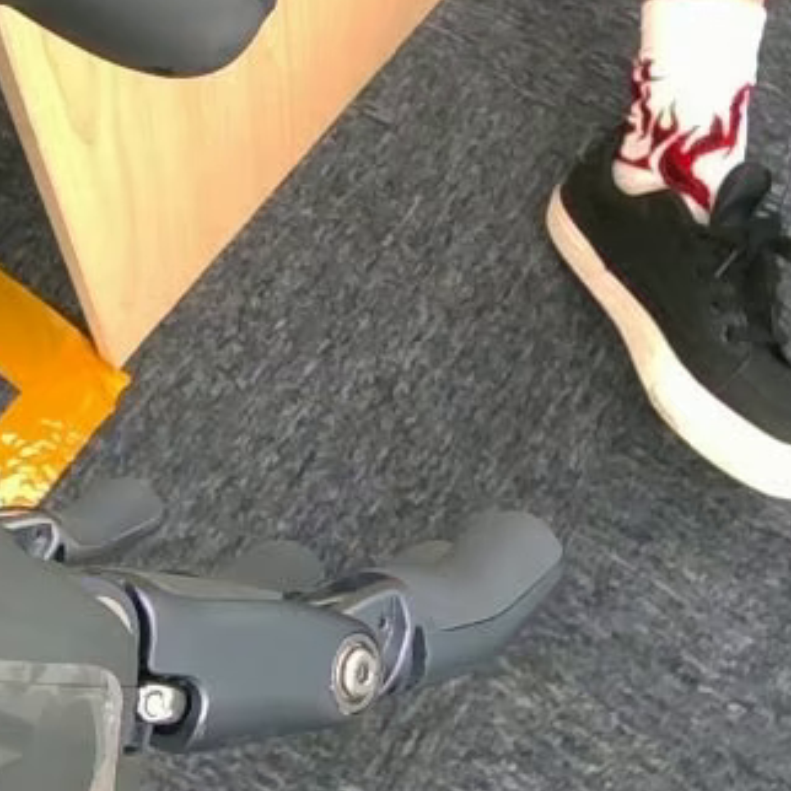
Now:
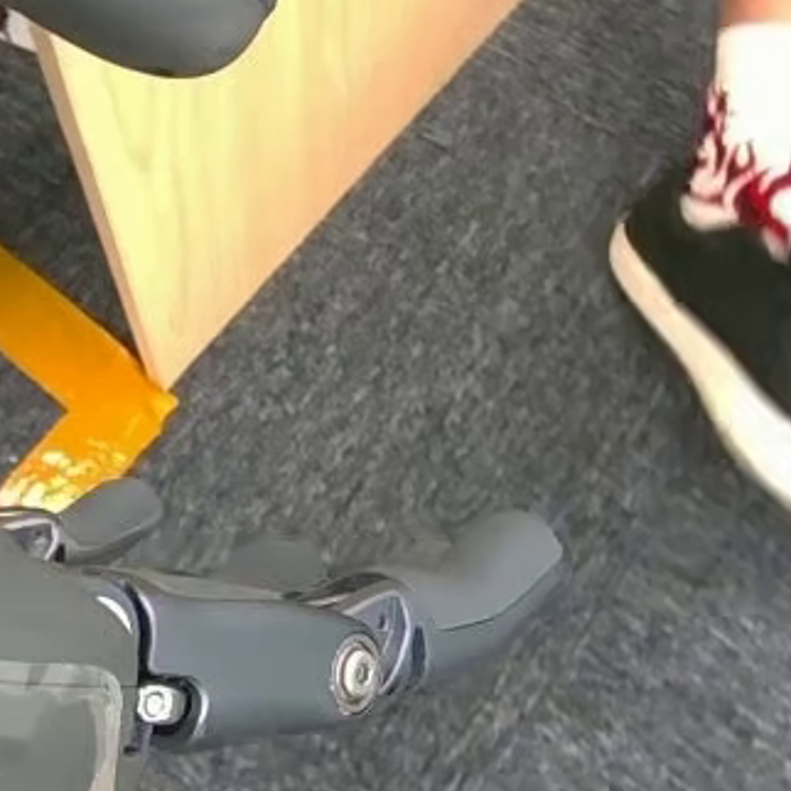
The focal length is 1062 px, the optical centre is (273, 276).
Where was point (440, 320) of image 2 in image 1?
[387, 293]
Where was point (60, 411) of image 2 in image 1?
[13, 393]
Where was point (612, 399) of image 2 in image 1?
[555, 363]
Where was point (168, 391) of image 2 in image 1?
[120, 370]
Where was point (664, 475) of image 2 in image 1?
[607, 435]
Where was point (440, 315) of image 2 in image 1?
[387, 288]
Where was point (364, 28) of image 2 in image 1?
[303, 4]
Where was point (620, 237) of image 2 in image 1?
[556, 204]
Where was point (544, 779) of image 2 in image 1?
[498, 732]
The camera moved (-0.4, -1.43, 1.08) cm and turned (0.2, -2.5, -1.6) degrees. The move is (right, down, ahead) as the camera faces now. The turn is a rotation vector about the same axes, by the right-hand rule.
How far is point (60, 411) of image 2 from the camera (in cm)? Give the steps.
Same point in image 1: (13, 393)
Lens distortion: small
With the camera's turn undone = (13, 393) rotated by (-0.2, 2.5, 1.6) degrees = (58, 389)
Shift in y = 389 - 411 = -22 px
Pixels from centre = 389 - 276 = 113 px
Depth = (focal length · move down - pixels from centre · move ahead) / shift = (1062 · (-1.43) - 113 · 1.08) / (-22) = (-1518.66 - 122.04) / (-22) = -1640.7 / (-22) = 74.6 cm
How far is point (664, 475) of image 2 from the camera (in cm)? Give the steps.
Same point in image 1: (607, 435)
Lens distortion: small
With the camera's turn undone = (607, 435) rotated by (-0.2, 2.5, 1.6) degrees = (654, 451)
Shift in y = 451 - 475 = -24 px
Pixels from centre = 451 - 276 = 175 px
Depth = (focal length · move down - pixels from centre · move ahead) / shift = (1062 · (-1.43) - 175 · 1.08) / (-24) = (-1518.66 - 189) / (-24) = -1707.66 / (-24) = 71.2 cm
